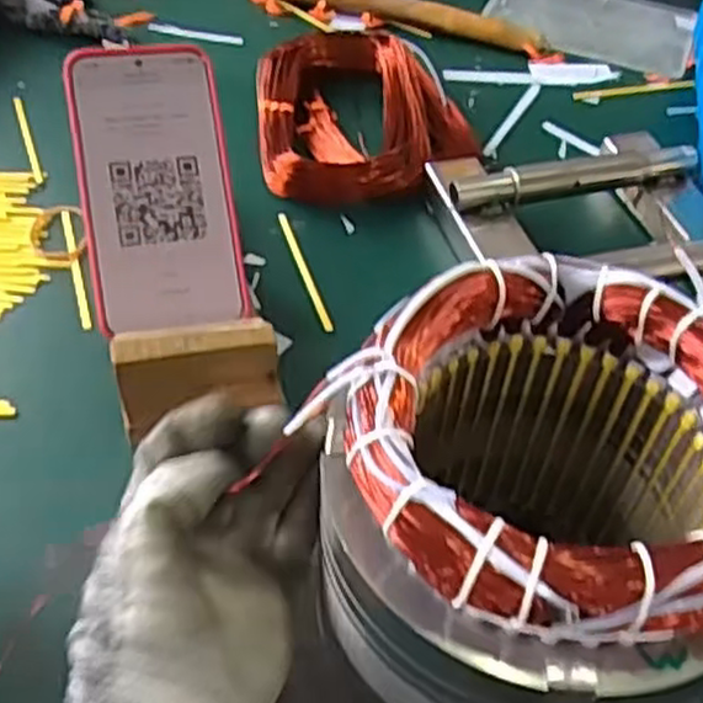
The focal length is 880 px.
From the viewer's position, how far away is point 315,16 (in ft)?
2.53

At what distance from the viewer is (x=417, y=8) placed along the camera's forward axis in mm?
758

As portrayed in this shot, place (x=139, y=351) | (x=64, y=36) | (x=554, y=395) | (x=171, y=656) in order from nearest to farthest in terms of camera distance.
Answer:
(x=171, y=656)
(x=554, y=395)
(x=139, y=351)
(x=64, y=36)

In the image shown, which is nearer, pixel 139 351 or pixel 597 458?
pixel 597 458

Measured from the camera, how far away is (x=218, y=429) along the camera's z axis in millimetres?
311

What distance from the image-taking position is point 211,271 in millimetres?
492

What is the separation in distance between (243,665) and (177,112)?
328 millimetres

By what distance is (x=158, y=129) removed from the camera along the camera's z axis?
500 millimetres

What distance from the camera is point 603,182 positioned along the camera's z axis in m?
0.57

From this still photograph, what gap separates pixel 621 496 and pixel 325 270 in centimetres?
26.6

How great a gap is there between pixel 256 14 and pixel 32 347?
0.41 m

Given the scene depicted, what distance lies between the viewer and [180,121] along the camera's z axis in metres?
0.50

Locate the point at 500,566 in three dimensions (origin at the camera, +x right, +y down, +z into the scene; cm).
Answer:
(4.1, 5.9, 23.6)

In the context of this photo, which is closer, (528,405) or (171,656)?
(171,656)

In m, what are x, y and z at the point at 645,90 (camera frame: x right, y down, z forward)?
(0.240, -0.212, 0.717)

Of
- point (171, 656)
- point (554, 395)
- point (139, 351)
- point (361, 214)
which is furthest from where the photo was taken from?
point (361, 214)

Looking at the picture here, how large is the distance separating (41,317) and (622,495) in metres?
0.34

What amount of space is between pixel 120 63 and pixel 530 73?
1.179ft

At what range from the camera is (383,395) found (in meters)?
0.27

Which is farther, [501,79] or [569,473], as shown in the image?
[501,79]

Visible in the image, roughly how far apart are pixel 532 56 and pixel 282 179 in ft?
0.89

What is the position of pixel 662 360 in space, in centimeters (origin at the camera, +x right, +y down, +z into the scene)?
(11.3, 0.3, 31.5)

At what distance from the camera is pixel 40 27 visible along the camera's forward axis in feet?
2.38
